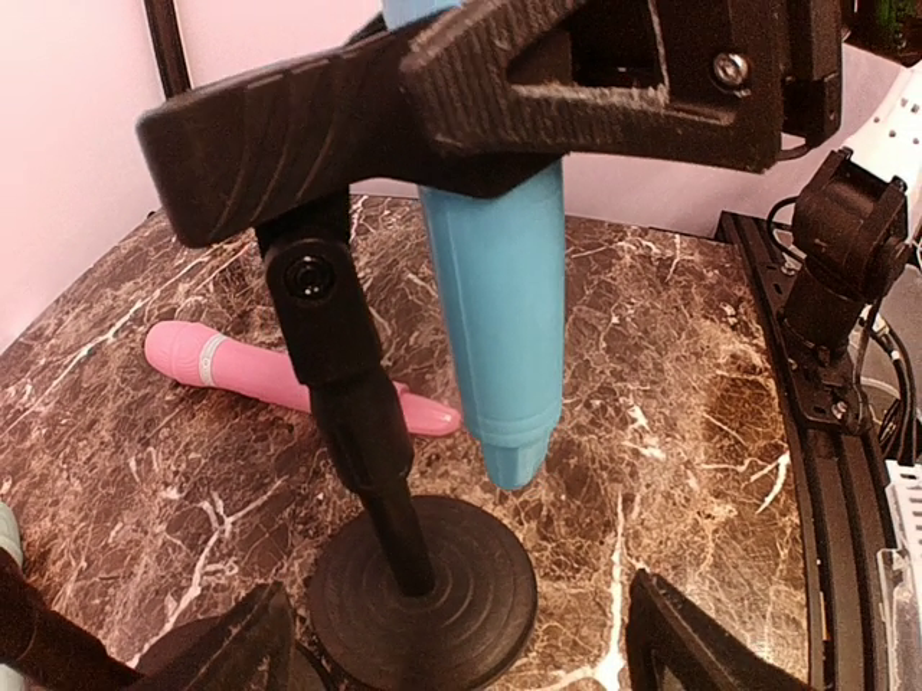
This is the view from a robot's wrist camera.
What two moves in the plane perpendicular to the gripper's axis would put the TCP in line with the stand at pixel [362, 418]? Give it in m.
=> left 0.023 / up 0.025
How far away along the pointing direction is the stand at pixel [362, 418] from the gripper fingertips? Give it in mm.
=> 36
